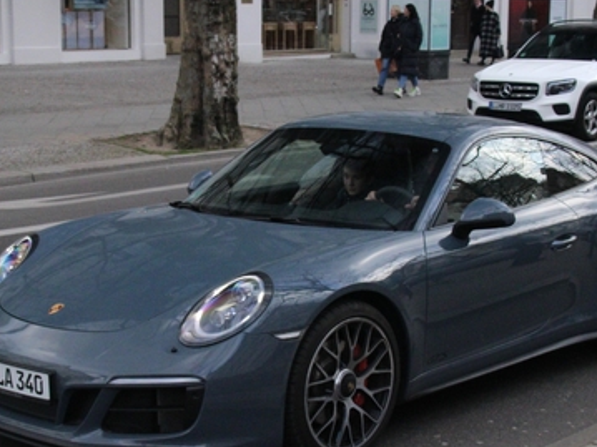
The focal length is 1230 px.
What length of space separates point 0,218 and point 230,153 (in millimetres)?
5634

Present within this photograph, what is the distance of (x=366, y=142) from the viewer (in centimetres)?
619

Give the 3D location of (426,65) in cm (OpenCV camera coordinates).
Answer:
(289, -356, 2788)

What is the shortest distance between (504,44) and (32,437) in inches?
1410

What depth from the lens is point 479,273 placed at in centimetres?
580

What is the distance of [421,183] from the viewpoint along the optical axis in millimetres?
5903

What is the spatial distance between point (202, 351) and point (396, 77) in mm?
21927

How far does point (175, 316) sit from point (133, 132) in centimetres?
1402

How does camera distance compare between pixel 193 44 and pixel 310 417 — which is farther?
pixel 193 44

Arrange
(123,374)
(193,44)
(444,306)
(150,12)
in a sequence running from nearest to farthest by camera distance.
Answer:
(123,374)
(444,306)
(193,44)
(150,12)

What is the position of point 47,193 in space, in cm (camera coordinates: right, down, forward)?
(-285, -34, 1402)

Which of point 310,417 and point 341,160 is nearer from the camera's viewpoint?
point 310,417

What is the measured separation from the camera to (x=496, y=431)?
19.1ft

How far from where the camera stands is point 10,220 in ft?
38.6

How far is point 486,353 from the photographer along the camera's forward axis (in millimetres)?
5949

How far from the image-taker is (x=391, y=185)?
19.4ft

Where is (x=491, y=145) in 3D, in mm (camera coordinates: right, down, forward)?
(987, -399, 6302)

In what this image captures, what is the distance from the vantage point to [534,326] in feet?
20.5

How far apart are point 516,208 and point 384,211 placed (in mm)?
819

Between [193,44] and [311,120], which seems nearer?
[311,120]

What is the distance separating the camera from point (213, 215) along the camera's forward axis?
6049mm

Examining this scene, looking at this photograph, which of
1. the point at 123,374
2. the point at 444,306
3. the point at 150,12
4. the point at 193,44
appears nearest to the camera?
the point at 123,374

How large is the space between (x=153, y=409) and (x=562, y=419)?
2.29 metres
